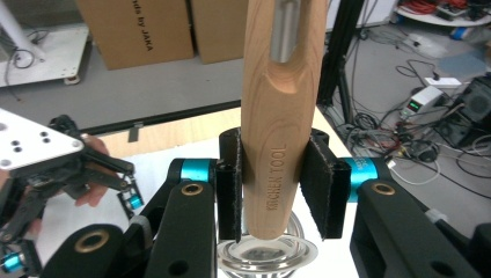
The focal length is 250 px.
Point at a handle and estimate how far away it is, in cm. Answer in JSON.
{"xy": [280, 78], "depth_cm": 7.7}
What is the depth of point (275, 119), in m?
0.083
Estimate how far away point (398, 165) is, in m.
1.291
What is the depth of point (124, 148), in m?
0.546
